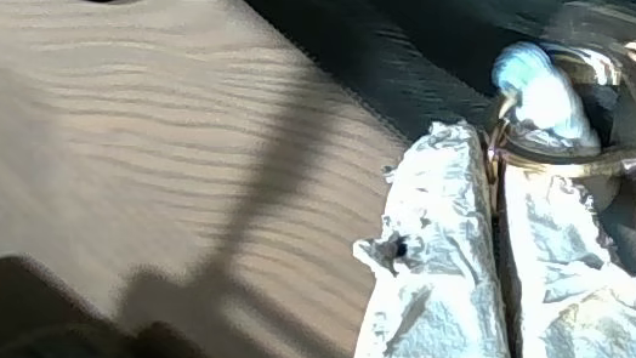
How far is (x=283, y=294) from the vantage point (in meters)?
0.38

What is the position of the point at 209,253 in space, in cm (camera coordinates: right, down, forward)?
(-5.2, 3.8, 40.1)

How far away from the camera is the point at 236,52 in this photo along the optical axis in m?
0.37

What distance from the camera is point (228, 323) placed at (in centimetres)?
40.3

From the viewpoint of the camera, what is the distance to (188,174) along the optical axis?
1.311 feet

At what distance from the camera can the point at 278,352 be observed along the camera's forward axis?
388mm

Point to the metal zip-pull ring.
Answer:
(602,123)

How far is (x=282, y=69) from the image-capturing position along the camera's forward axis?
35.8 centimetres

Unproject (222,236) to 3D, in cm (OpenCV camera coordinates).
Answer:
(-4.5, 2.9, 39.5)

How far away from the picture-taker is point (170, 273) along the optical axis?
0.42 meters

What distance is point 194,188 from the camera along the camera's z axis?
15.72 inches

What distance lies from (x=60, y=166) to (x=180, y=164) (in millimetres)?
88
